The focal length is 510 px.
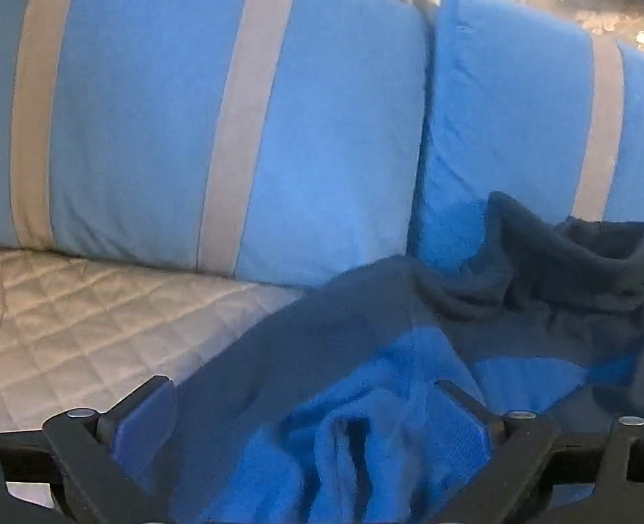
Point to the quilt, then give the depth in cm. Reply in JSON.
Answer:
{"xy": [87, 316], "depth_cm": 46.9}

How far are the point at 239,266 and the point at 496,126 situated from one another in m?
0.312

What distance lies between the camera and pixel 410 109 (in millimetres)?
513

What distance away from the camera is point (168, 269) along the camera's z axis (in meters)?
0.539

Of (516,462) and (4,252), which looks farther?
(4,252)

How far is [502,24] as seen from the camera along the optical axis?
48.2 centimetres

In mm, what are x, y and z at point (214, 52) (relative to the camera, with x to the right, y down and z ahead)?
(-100, -198, 441)

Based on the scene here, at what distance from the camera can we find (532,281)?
49.4 centimetres

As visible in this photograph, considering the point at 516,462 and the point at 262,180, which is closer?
the point at 516,462

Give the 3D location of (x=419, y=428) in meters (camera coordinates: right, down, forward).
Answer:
(0.073, 0.124, 0.359)

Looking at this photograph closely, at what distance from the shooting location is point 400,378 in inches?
15.44

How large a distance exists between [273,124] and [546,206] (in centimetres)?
30.5

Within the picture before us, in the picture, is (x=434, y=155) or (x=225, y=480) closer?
(x=225, y=480)

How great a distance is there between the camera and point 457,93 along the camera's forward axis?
1.625 ft

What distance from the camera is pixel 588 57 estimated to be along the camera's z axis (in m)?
0.487

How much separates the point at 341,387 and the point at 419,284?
14.0 cm

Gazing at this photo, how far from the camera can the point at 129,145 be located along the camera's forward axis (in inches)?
17.66

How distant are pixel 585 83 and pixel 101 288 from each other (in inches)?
22.76
